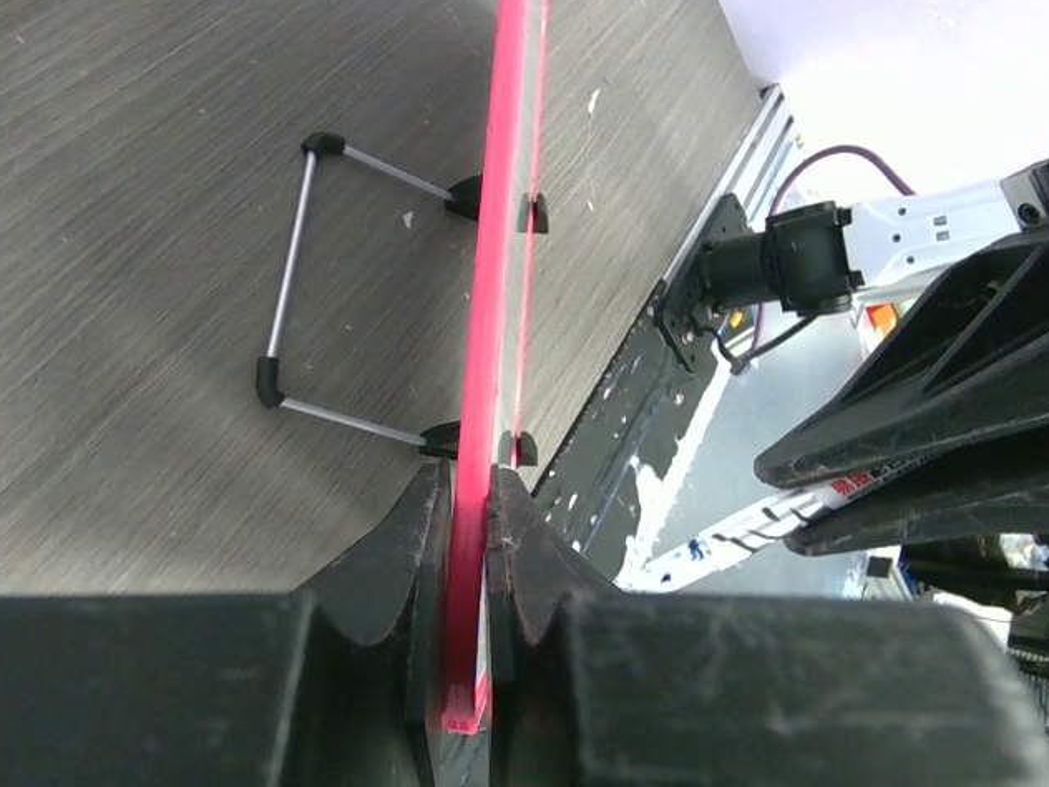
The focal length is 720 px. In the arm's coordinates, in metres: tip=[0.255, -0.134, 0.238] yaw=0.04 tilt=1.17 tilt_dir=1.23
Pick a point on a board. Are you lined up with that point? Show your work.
Board: at (490, 417)
Where the gripper would land, going straight down: (132, 490)
Gap right in the image ≈ -0.009 m (measured parallel to the ground, though from here the point appears right of the landing spot)
Gap up in the image ≈ 0.010 m
Image right, in the arm's axes = (cos(yaw), sin(yaw)) = (cos(0.04), sin(0.04)) = (0.999, 0.040)
Image up, in the arm's axes = (-sin(yaw), cos(yaw)) = (-0.040, 0.999)
Move = gap right * image right + gap up * image up = -0.009 * (0.999, 0.040) + 0.010 * (-0.040, 0.999) = (-0.009, 0.010) m
Goal = tip + move = (0.255, -0.134) + (-0.009, 0.010) = (0.246, -0.124) m
Distance to move = sqrt((-0.009)^2 + 0.010^2) = 0.013 m
Lined up (within 0.02 m)? 0.013 < 0.02, so yes
